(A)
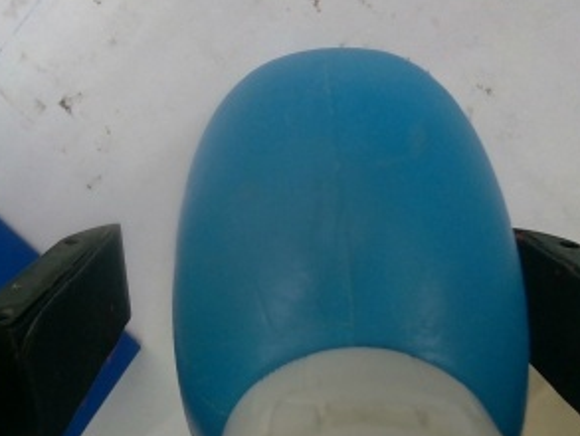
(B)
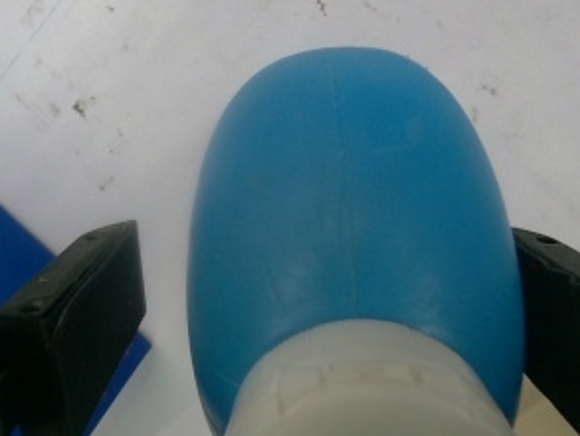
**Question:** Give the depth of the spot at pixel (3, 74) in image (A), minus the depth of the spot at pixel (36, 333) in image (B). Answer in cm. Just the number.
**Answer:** 13.5

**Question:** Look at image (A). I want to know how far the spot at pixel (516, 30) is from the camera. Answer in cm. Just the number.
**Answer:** 19.1

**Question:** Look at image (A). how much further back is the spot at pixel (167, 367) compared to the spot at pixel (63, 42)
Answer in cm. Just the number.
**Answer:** 4.9

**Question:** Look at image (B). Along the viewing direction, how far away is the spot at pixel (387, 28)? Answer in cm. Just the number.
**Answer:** 20.1

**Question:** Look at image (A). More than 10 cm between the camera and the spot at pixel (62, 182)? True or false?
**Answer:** True.

